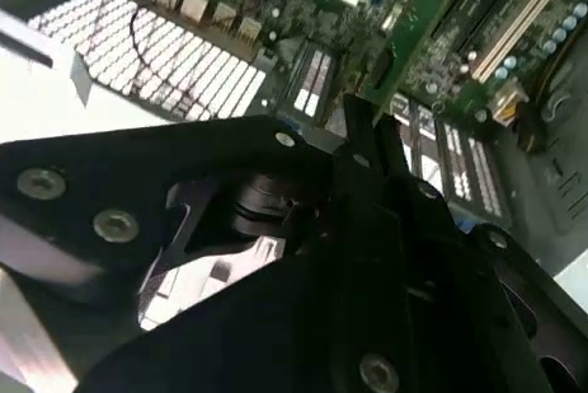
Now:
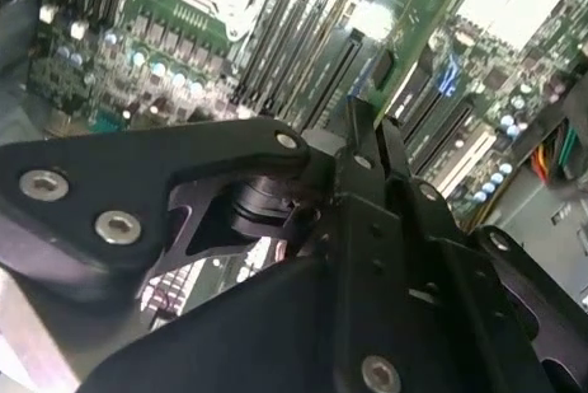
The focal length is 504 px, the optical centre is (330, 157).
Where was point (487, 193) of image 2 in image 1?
[557, 43]
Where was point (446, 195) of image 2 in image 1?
[514, 41]
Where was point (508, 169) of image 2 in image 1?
[584, 11]
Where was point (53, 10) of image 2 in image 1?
out of view
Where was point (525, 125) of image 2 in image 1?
out of view
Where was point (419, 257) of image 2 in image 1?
on the gripper
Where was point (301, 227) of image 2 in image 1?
on the gripper
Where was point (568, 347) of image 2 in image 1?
on the gripper
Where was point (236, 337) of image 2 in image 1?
on the gripper
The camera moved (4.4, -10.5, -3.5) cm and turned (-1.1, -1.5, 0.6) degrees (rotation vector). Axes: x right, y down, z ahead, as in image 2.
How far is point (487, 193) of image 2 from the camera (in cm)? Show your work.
Same point in image 1: (557, 43)
Lens distortion: small
Corrected for the turn = (557, 43) rotated by (1.1, 1.5, -0.6) degrees = (573, 29)
Disparity in y = 29 - 193 = -164 px
Pixels from centre = 29 - 157 = -128 px
Depth = (focal length · move down - pixels from centre · move ahead) / disparity = (504 · (-10.5) - (-128) · (-3.5)) / (-164) = (-5292 - 448) / (-164) = -5740 / (-164) = 35.0 cm
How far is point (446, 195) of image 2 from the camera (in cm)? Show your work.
Same point in image 1: (514, 41)
Lens distortion: small
Corrected for the turn = (514, 41) rotated by (1.1, 1.5, -0.6) degrees = (529, 28)
Disparity in y = 28 - 195 = -167 px
Pixels from centre = 28 - 157 = -129 px
Depth = (focal length · move down - pixels from centre · move ahead) / disparity = (504 · (-10.5) - (-129) · (-3.5)) / (-167) = (-5292 - 451.5) / (-167) = -5743.5 / (-167) = 34.4 cm
